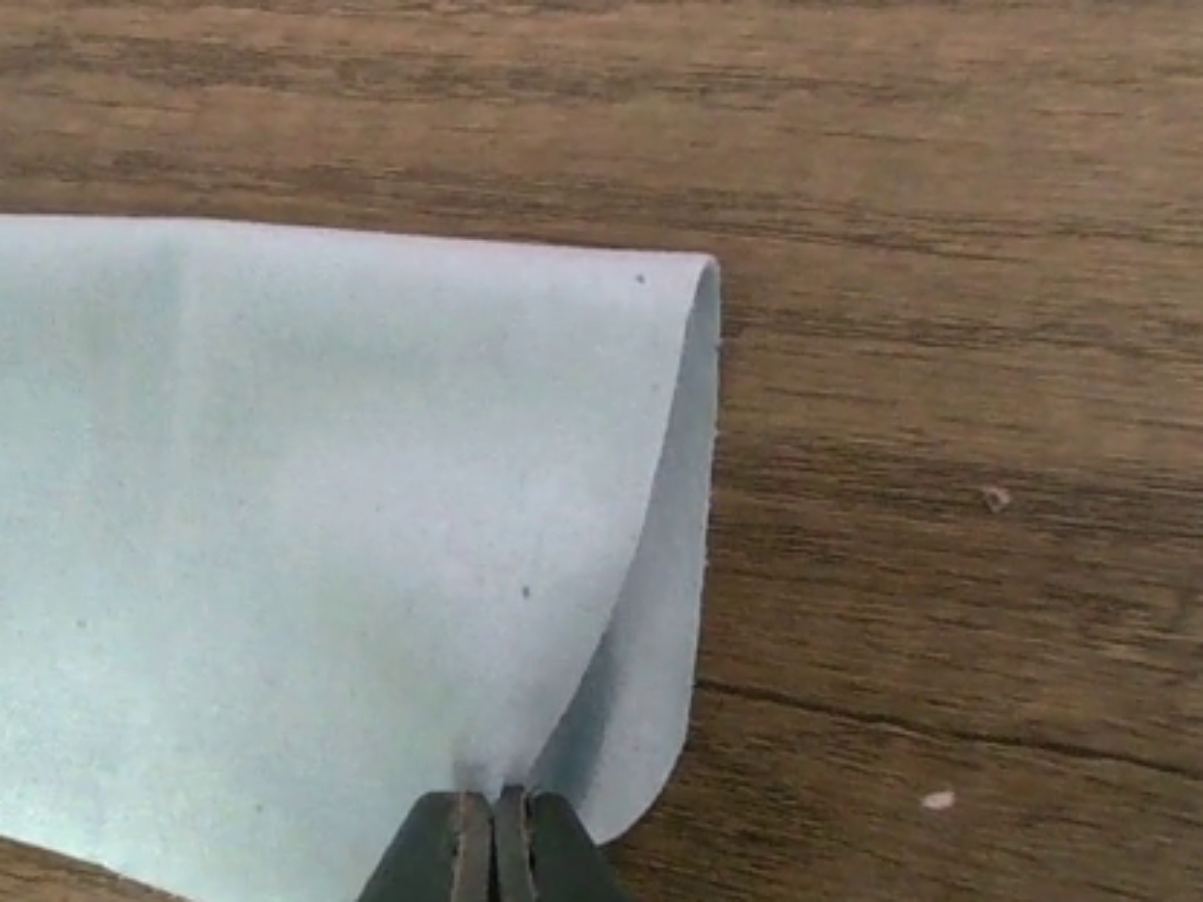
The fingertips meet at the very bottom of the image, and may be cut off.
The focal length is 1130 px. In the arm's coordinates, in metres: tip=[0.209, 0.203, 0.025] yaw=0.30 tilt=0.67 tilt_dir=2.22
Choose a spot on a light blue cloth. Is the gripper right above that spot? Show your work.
Light blue cloth: at (140, 547)
Where the gripper would land: (490, 861)
Offset right in the image ≈ -0.040 m
Offset up in the image ≈ 0.028 m
Image right, in the arm's axes = (cos(yaw), sin(yaw)) = (cos(0.30), sin(0.30)) = (0.955, 0.296)
Image up, in the arm's axes = (-sin(yaw), cos(yaw)) = (-0.296, 0.955)
Move = offset right × image right + offset up × image up = -0.040 × (0.955, 0.296) + 0.028 × (-0.296, 0.955) = (-0.046, 0.015) m
New position = tip + move = (0.209, 0.203) + (-0.046, 0.015) = (0.163, 0.218) m
Distance to move = √((-0.046)² + 0.015²) = 0.048 m
Lined up (within 0.02 m)? 0.048 ≥ 0.02, so no
